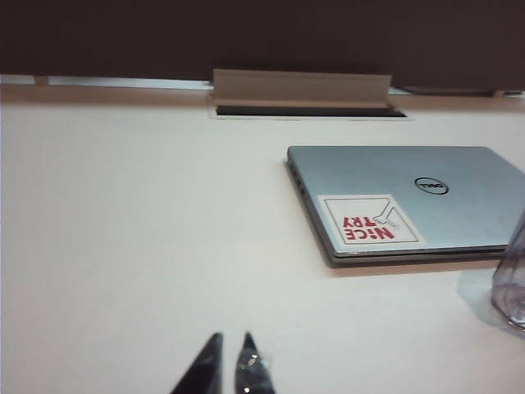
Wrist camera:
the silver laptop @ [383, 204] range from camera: 42 cm.
